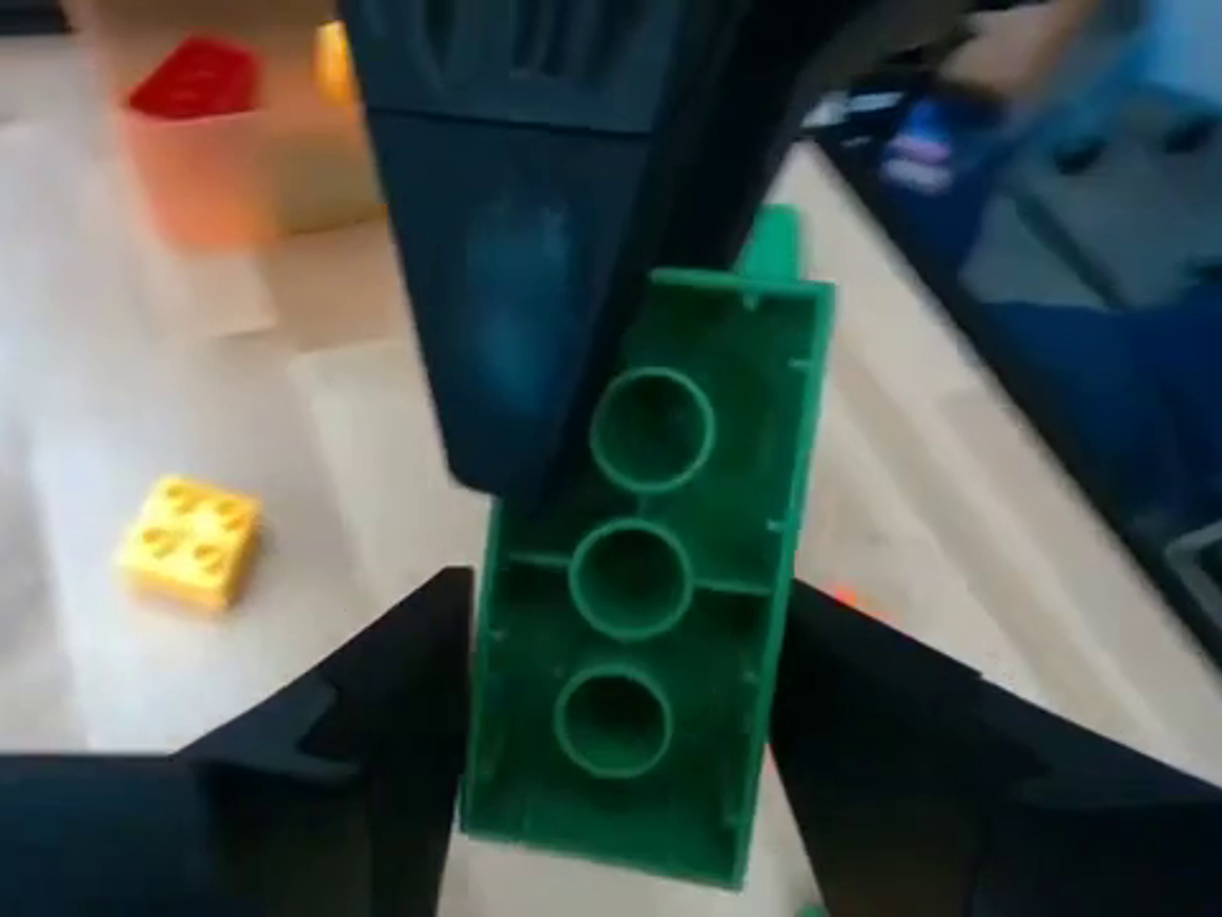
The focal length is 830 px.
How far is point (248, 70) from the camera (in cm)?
35.8
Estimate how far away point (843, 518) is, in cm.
34.4
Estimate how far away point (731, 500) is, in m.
0.09
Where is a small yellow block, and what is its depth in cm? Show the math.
Position in the image: (189, 543)
Endpoints: (132, 525), (247, 559)
Size in the image = sqrt((247 - 132)^2 + (559 - 525)^2) = 120 px
Real size: about 3.7 cm
Distance = focal length * real size / size in the image = 830 * 3.7 / 120 = 25.6 cm
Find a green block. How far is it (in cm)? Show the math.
Position in the image: (637, 582)
Endpoints: (592, 857), (686, 271)
Size in the image = sqrt((686 - 592)^2 + (857 - 271)^2) = 593 px
Real size: about 6.5 cm
Distance = focal length * real size / size in the image = 830 * 6.5 / 593 = 9.1 cm
